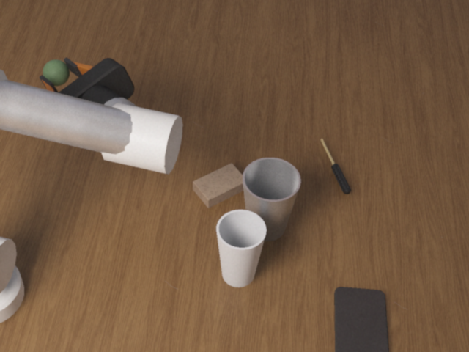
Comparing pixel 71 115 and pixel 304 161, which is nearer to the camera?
pixel 71 115

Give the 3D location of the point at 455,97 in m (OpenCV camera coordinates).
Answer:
(0.412, -0.147, 1.371)

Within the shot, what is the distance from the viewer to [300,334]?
103.2 centimetres

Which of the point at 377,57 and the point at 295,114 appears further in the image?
the point at 377,57

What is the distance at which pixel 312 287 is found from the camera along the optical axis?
1085mm

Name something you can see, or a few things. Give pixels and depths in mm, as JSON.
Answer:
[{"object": "screwdriver", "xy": [338, 172], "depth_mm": 1219}]

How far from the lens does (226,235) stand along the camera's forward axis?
1.057 meters

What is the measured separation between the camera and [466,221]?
3.862ft

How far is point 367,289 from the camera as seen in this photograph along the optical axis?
107.6cm

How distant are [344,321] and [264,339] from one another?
0.115 meters

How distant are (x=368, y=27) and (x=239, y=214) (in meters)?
0.642

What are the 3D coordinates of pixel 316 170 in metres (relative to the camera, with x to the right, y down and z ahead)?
(0.138, -0.009, 1.238)

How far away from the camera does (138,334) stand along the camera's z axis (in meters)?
1.024

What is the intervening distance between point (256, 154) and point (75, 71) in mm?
338

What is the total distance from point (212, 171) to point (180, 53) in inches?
13.06

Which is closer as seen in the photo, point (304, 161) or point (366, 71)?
point (304, 161)

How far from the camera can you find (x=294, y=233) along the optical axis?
1.149m

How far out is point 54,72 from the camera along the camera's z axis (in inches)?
43.18
